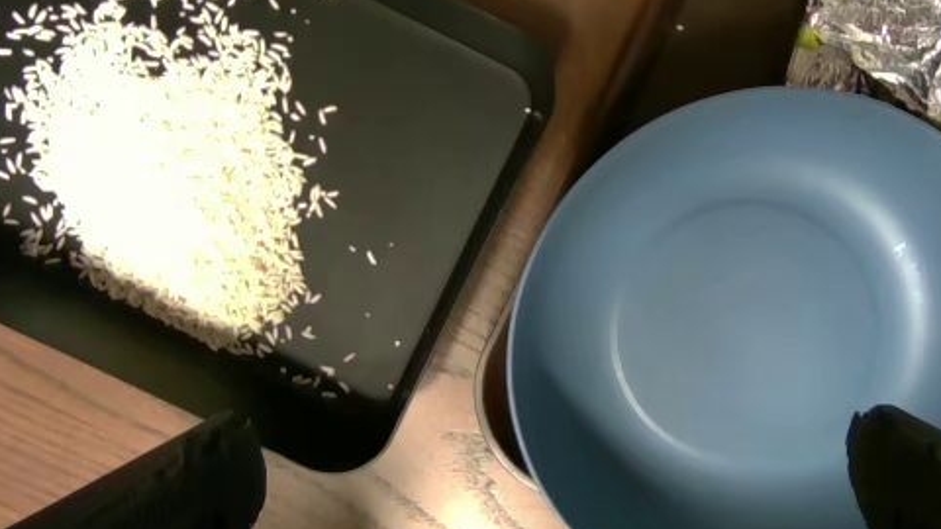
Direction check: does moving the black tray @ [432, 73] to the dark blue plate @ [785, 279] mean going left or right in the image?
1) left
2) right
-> 2
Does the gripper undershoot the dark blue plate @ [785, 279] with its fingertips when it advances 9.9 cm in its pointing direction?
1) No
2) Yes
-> 2
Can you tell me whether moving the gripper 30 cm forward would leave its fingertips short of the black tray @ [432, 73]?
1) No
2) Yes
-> 1
